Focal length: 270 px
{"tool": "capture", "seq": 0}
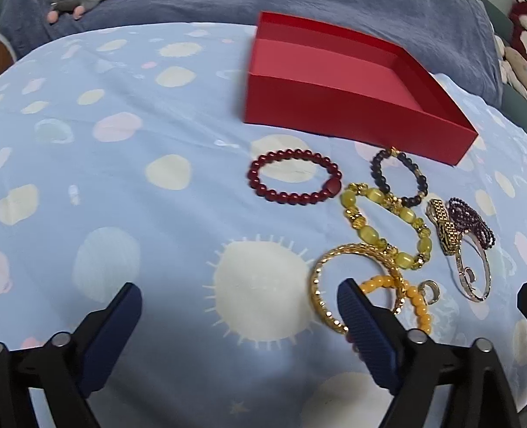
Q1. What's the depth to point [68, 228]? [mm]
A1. 143mm.

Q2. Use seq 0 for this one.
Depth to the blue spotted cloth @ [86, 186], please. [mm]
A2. 163mm.

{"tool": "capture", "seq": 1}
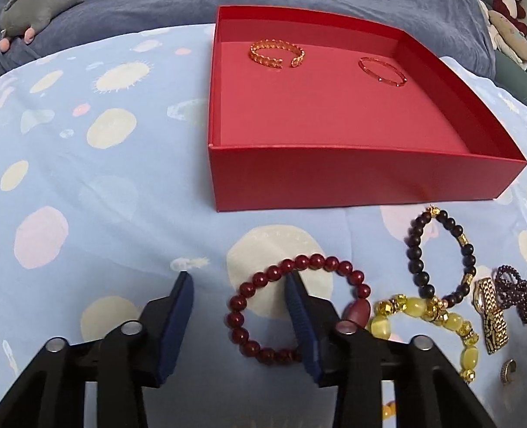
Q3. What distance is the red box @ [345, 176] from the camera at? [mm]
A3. 127mm.

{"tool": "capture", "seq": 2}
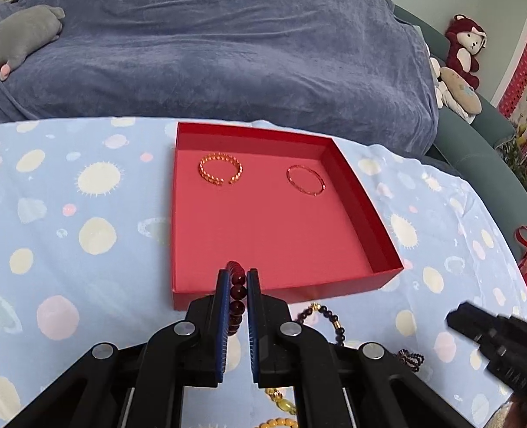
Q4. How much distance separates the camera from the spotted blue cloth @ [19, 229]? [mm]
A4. 215mm.

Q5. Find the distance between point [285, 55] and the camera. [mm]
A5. 949mm.

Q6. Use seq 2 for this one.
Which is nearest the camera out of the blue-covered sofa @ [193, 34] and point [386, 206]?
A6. Point [386, 206].

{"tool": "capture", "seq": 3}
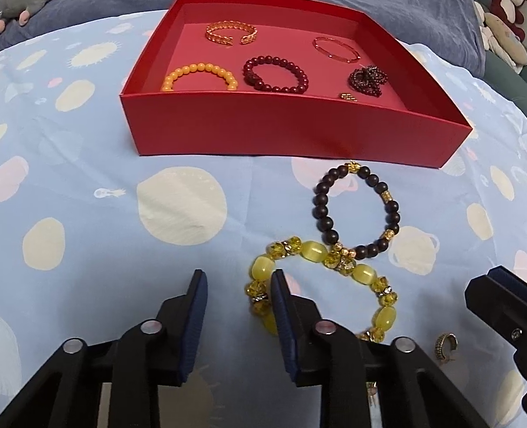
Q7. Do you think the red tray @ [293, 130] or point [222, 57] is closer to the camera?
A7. The red tray @ [293, 130].

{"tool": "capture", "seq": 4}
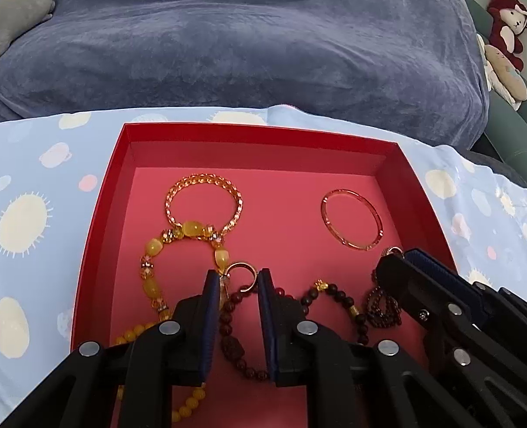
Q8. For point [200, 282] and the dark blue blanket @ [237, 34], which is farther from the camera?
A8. The dark blue blanket @ [237, 34].

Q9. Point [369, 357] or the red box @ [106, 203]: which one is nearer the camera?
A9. Point [369, 357].

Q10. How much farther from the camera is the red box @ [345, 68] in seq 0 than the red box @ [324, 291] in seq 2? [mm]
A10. 79mm.

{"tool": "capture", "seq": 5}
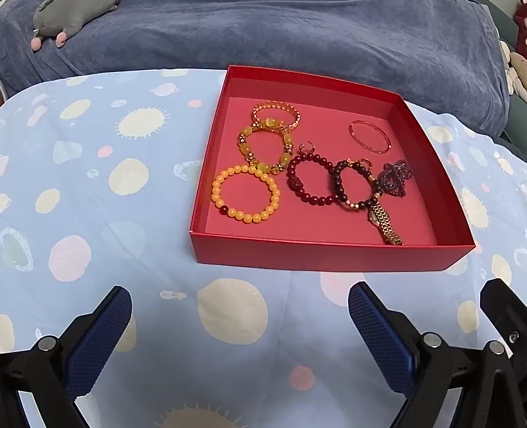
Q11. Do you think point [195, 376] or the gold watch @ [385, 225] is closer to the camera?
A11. Point [195, 376].

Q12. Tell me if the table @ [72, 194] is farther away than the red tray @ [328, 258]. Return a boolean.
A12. True

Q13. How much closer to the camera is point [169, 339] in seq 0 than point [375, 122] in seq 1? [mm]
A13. 81mm.

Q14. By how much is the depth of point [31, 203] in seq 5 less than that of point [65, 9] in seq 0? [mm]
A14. 372mm.

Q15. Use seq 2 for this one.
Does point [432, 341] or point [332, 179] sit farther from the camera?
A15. Point [332, 179].

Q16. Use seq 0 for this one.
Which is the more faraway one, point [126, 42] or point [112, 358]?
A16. Point [126, 42].

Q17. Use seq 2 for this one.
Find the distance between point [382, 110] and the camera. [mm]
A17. 966mm.

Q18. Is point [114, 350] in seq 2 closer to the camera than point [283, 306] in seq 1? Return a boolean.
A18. True

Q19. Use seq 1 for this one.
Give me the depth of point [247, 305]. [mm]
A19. 120mm.

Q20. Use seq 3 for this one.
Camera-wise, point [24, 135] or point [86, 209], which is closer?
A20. Point [86, 209].

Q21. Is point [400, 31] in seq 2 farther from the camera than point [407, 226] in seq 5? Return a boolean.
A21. True

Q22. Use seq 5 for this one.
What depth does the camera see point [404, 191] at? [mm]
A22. 266mm.

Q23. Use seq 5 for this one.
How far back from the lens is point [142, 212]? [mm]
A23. 222mm.

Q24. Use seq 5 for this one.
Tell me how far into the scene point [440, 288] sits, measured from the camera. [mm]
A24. 211mm.

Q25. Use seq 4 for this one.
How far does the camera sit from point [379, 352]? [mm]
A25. 66mm.

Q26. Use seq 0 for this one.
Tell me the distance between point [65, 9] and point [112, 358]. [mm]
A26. 1209mm.

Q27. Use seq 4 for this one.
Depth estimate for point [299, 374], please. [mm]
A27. 67mm.

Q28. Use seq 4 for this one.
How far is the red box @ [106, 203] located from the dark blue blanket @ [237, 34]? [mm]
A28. 608mm.

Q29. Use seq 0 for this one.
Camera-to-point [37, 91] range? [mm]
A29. 233mm.

